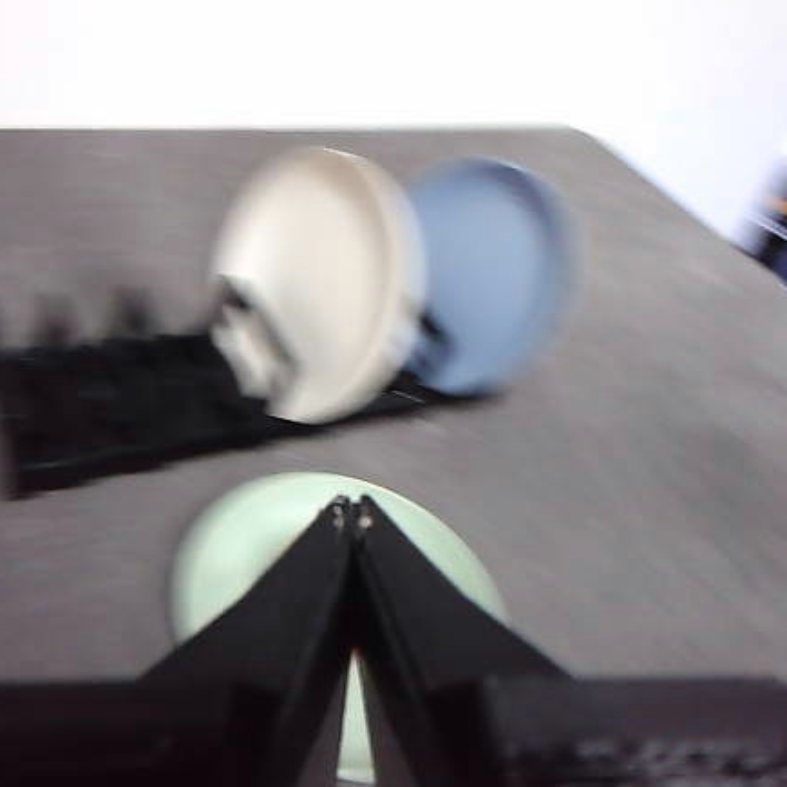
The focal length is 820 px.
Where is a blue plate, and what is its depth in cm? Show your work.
Position in the image: (493, 266)
Edge pixels: (487, 393), (490, 160)
Apparent size = √((490 − 487)² + (393 − 160)²) = 233 px
Actual size ≈ 19.7 cm
Depth = focal length × actual size ÷ apparent size = 820 × 19.7 ÷ 233 = 69.3 cm
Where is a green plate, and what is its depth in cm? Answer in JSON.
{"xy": [228, 547], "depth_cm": 52.8}
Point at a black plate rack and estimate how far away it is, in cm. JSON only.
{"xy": [104, 404], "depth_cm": 58.0}
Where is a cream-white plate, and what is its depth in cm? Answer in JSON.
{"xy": [312, 275], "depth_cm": 63.6}
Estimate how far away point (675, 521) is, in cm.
66.9
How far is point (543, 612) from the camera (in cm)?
56.8
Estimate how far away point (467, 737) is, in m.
0.06
